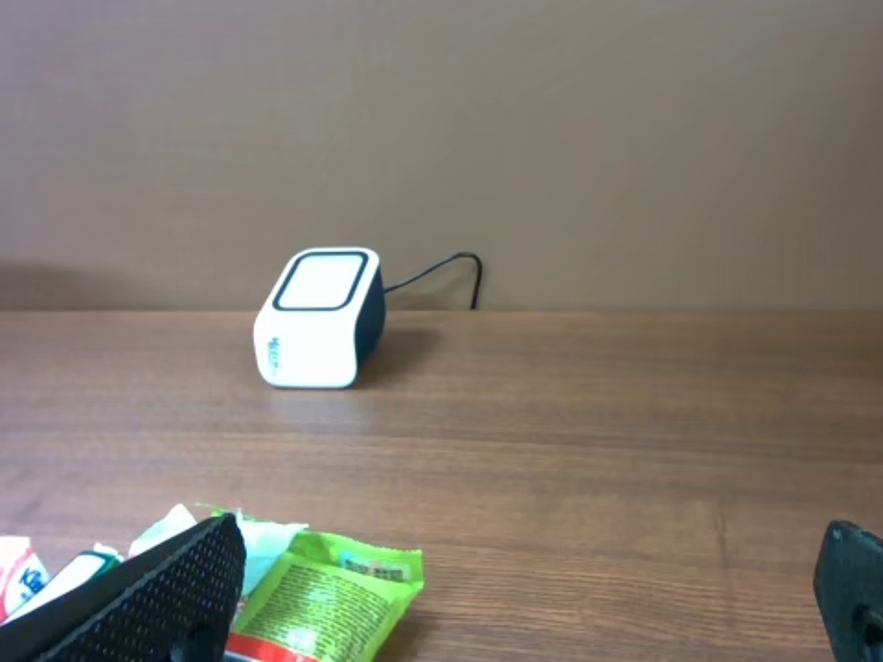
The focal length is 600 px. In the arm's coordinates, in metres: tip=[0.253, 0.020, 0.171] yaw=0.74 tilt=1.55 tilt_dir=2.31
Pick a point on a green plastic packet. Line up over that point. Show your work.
Green plastic packet: pixel (333, 596)
Spot straight below the gripper: below the image
Error right in the image ≈ -0.094 m
Error up in the image ≈ 0.115 m
Image right, in the arm's axes = (cos(yaw), sin(yaw)) = (cos(0.74), sin(0.74)) = (0.738, 0.674)
Image up, in the arm's axes = (-sin(yaw), cos(yaw)) = (-0.674, 0.738)
Move = error right × image right + error up × image up = -0.094 × (0.738, 0.674) + 0.115 × (-0.674, 0.738) = (-0.147, 0.022) m
New position = tip + move = (0.253, 0.020) + (-0.147, 0.022) = (0.106, 0.042) m
Distance to move = √((-0.147)² + 0.022²) = 0.149 m
Lined up to begin with (within 0.02 m)? 0.149 ≥ 0.02, so no
